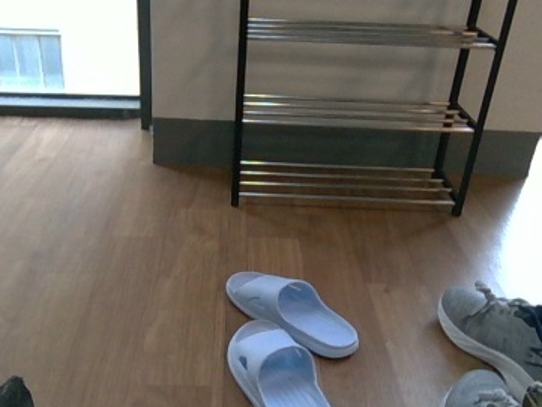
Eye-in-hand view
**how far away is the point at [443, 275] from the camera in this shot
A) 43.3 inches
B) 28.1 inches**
A

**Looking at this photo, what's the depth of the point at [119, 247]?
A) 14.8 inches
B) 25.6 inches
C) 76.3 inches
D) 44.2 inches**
D

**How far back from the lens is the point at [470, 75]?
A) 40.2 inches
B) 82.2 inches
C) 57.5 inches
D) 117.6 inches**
C

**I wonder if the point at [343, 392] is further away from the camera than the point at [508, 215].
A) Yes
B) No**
B

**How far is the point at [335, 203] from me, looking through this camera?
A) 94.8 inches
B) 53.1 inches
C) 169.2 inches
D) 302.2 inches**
B

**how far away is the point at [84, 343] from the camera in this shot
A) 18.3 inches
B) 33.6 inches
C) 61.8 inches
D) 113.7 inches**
B

